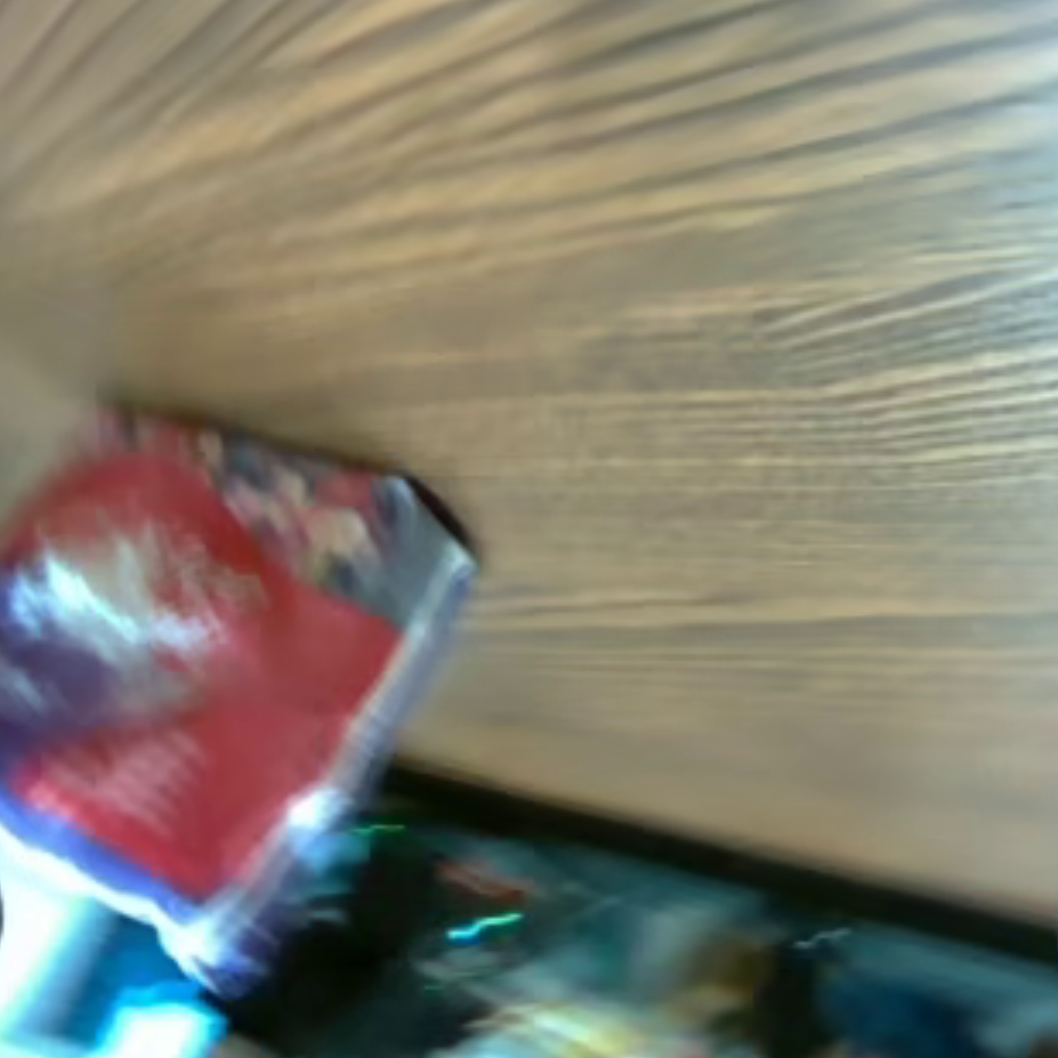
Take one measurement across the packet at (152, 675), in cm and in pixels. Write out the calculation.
Actual span ≈ 11.9 cm
Opposite edges: (45, 863), (281, 450)
Apparent span = √((281 − 45)² + (863 − 450)²) = 476 px
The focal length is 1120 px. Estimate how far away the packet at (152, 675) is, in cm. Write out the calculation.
Depth = focal length × actual span / apparent span = 1120 × 11.9 / 476 = 28.0 cm
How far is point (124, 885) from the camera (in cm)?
25.6
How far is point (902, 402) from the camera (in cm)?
18.9
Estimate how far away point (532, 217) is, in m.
0.190
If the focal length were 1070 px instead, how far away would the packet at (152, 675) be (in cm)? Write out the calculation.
Depth = focal length × actual span / apparent span = 1070 × 11.9 / 476 = 26.8 cm
